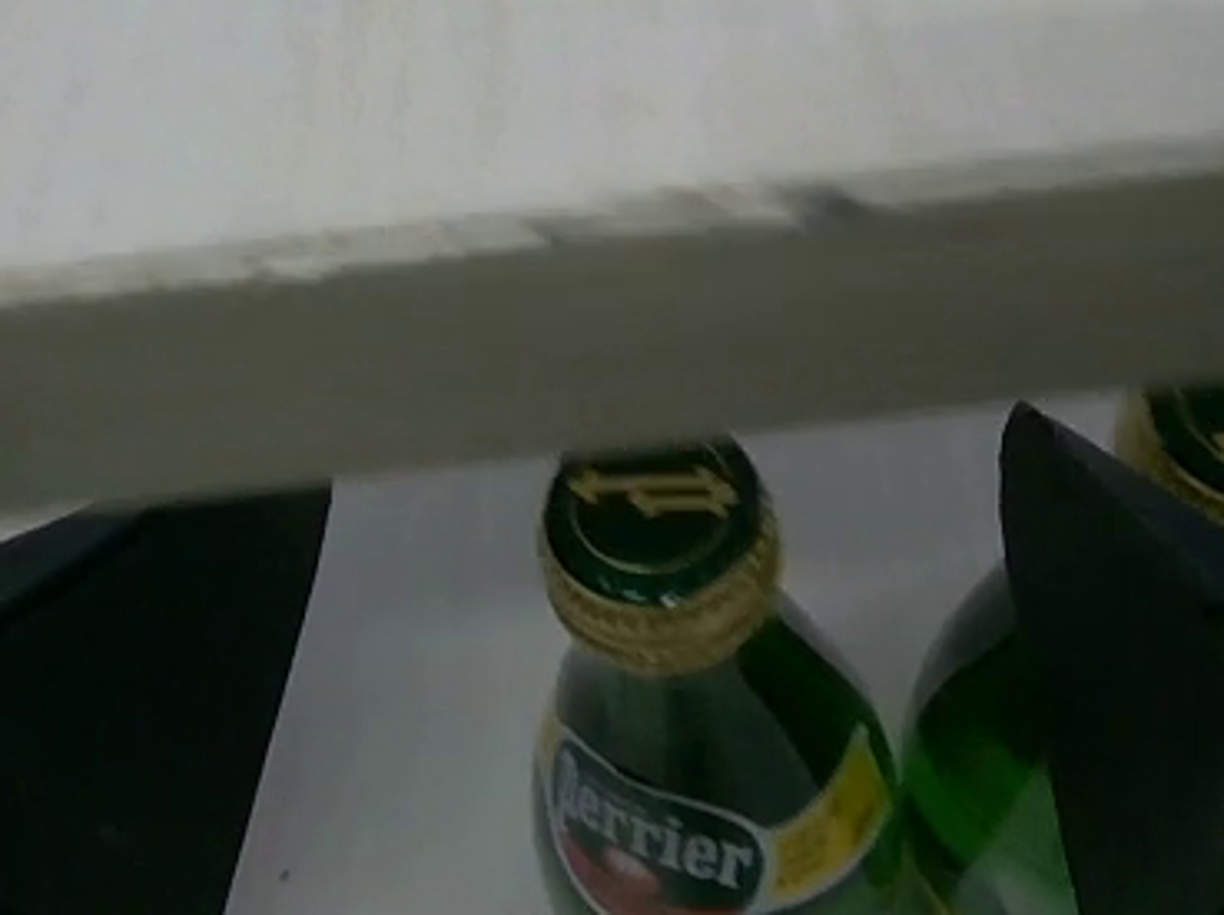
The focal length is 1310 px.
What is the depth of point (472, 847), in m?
0.301
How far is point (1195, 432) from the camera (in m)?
0.144
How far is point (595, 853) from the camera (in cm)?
18.9
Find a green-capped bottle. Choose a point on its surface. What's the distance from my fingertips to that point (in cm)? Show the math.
Where the fingertips would meet: pixel (657, 447), depth ≈ 14.9 cm
Green-capped bottle: pixel (718, 830), depth ≈ 17.9 cm
Forward = object depth - fingertip depth = 17.9 - 14.9 = 3.0 cm
Right of the fingertips ≈ 0.7 cm
Down from the fingertips ≈ 5.6 cm
Total distance = √(forward² + right² + down²) = √(3.0² + 0.7² + 5.6²) = 6.4 cm
